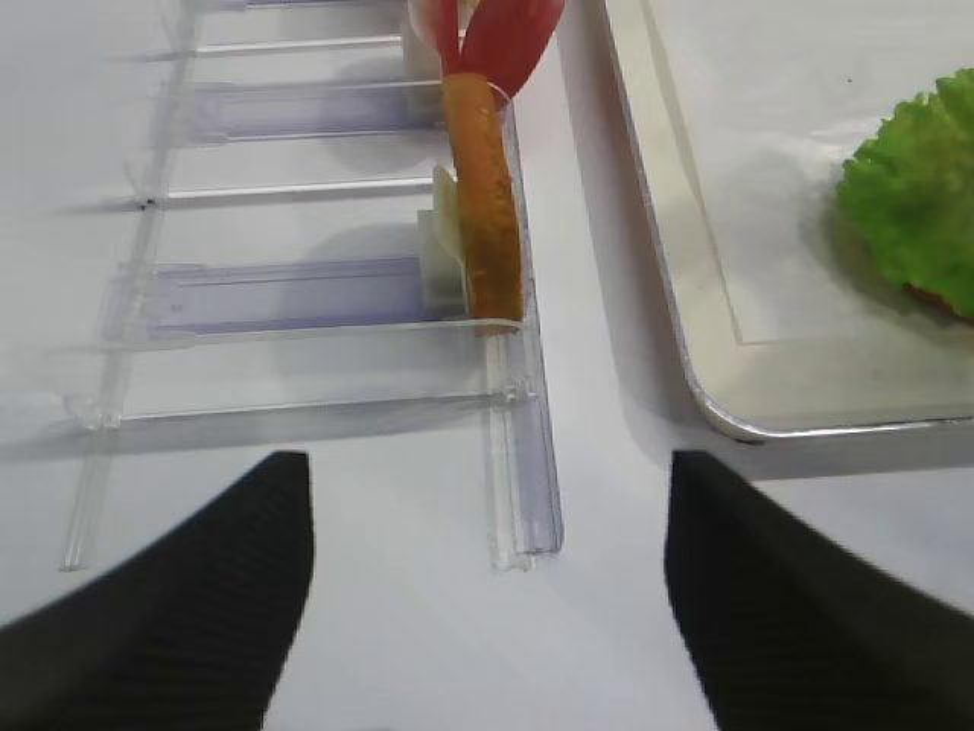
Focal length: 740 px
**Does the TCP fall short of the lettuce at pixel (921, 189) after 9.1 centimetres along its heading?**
Yep

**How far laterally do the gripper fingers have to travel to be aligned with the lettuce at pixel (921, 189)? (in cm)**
15.4 to the right

